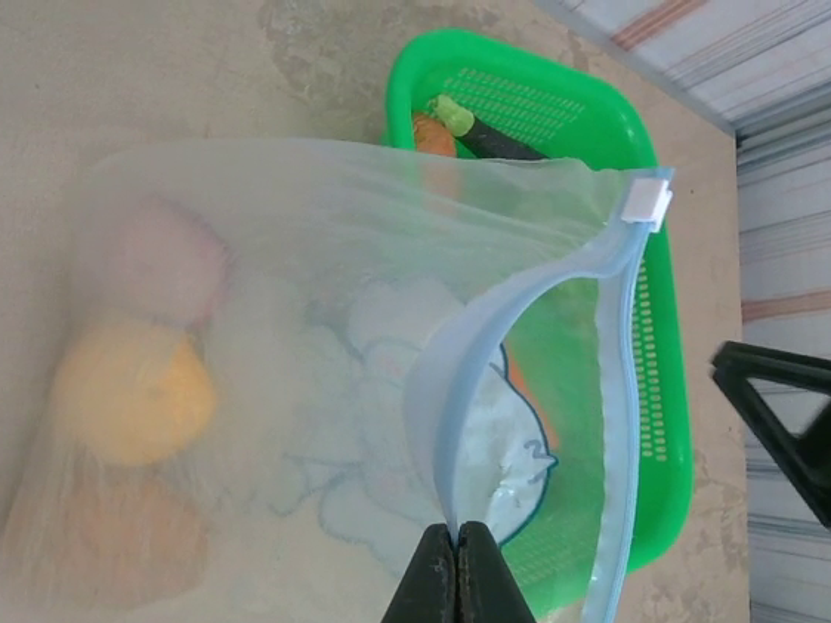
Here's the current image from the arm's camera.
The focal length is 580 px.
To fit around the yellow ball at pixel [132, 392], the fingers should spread 7.9cm.
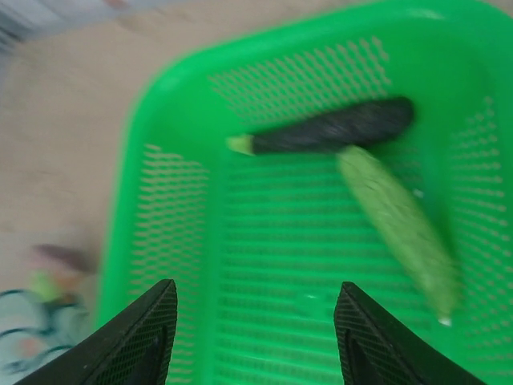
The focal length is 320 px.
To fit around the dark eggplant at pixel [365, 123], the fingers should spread 3.1cm.
